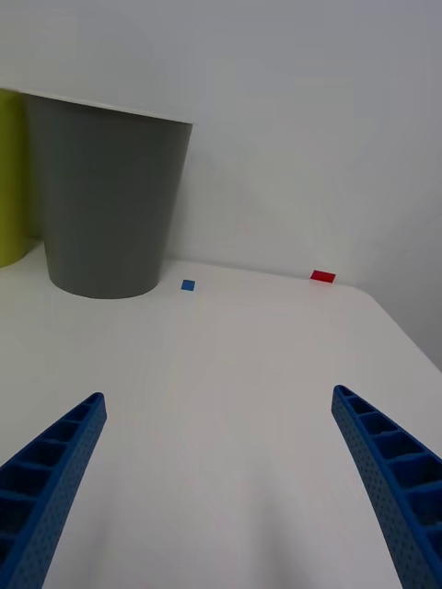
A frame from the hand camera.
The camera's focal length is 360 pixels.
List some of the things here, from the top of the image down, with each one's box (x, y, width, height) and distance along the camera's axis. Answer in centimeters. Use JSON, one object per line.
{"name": "gray cup", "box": [27, 96, 165, 202], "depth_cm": 39.9}
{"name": "red sticker", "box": [310, 270, 26, 13], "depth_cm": 68.3}
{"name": "blue square sticker", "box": [181, 280, 14, 11], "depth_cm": 56.2}

